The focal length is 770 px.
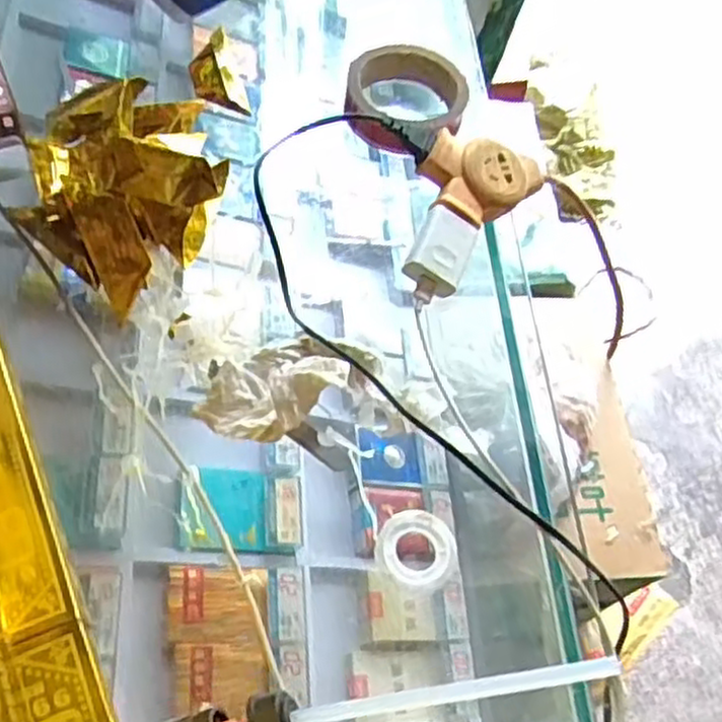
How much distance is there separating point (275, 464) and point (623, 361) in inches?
42.54

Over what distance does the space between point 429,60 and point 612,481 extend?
0.431 metres

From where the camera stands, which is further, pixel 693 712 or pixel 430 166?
pixel 693 712

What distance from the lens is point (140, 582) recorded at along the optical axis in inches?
21.78

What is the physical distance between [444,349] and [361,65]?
0.939 ft

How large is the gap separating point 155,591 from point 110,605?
4.4 cm

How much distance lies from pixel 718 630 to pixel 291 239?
1.020 metres

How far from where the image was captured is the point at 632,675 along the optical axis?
4.031 feet

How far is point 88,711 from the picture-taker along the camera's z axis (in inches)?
14.64

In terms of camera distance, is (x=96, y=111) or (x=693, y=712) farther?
(x=693, y=712)

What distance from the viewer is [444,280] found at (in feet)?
1.741

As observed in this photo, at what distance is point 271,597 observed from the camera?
0.573m

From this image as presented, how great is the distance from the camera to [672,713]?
1217 mm

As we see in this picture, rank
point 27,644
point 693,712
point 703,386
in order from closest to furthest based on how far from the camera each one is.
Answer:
point 27,644 → point 693,712 → point 703,386

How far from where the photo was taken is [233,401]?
485mm

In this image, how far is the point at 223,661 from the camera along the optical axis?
0.543 m

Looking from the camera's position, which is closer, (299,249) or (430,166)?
(430,166)

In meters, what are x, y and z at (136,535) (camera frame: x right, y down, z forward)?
(-0.165, 0.129, 0.565)

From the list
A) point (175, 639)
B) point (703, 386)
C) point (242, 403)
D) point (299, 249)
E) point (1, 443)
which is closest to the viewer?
point (1, 443)

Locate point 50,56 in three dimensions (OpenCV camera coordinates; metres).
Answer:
(-0.304, -0.298, 0.749)

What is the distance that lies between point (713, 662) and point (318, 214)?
101.8cm

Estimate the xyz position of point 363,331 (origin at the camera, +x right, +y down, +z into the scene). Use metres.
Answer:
(0.003, -0.030, 0.766)

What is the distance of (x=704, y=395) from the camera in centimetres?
149.2
